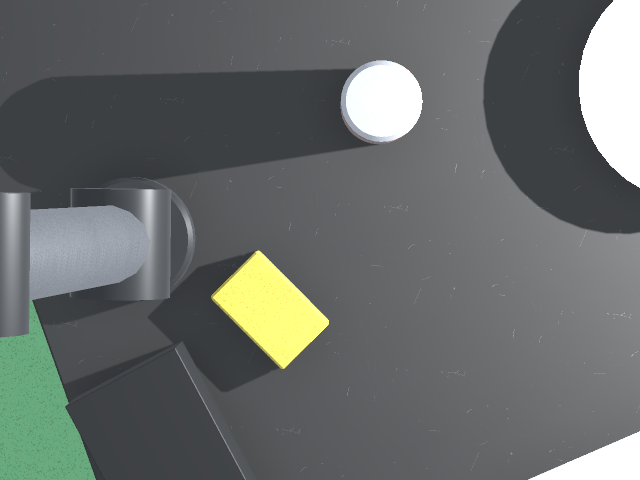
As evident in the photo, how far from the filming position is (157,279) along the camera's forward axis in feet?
5.176

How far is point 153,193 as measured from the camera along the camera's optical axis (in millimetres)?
1571

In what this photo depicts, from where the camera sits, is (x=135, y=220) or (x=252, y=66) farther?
(x=252, y=66)

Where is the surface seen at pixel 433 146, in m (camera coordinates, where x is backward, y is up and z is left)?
(-1.706, 0.081, -0.099)

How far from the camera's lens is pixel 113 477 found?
1.644m

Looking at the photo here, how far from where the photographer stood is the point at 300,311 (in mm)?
1684

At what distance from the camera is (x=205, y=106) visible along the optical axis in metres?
1.707

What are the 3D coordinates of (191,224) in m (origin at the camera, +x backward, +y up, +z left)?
(-1.683, 0.013, 0.110)

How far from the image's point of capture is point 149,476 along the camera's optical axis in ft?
5.394

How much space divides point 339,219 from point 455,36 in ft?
0.618

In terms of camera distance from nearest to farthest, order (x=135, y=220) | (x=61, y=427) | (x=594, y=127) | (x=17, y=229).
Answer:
(x=17, y=229)
(x=135, y=220)
(x=594, y=127)
(x=61, y=427)

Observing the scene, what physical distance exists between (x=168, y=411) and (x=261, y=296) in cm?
12.9

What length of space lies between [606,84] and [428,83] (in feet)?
0.503

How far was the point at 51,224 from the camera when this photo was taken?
4.385ft

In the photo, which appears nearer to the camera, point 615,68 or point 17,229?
point 17,229

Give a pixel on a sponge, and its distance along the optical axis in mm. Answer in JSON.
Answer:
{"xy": [270, 309], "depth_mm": 1684}

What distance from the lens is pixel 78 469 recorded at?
95.04 inches

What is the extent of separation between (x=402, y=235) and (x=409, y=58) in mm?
154
